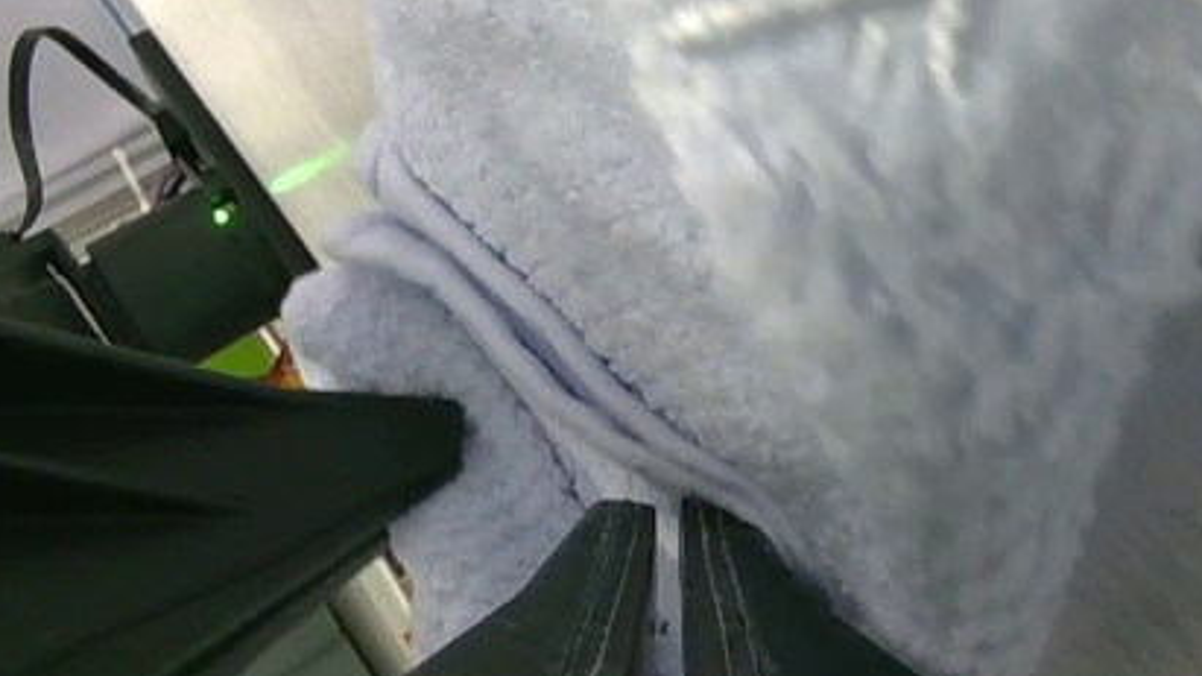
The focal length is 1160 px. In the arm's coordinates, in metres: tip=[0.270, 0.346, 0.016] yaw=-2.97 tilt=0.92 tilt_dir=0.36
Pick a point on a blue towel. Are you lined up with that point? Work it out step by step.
Blue towel: pixel (843, 19)
Going straight down, the gripper lands at: (662, 501)
Offset right in the picture ≈ 0.006 m
Offset up in the picture ≈ 0.078 m
Picture right, in the arm's axes = (cos(yaw), sin(yaw)) = (cos(-2.97), sin(-2.97)) = (-0.985, -0.171)
Picture up, in the arm's axes = (-sin(yaw), cos(yaw)) = (0.171, -0.985)
Move = offset right · picture right + offset up · picture up = 0.006 · (-0.985, -0.171) + 0.078 · (0.171, -0.985) = (0.007, -0.078) m
Goal = tip + move = (0.270, 0.346) + (0.007, -0.078) = (0.277, 0.268) m
Distance to move = √(0.007² + (-0.078)²) = 0.078 m
Lined up (within 0.02 m)? 0.078 ≥ 0.02, so no
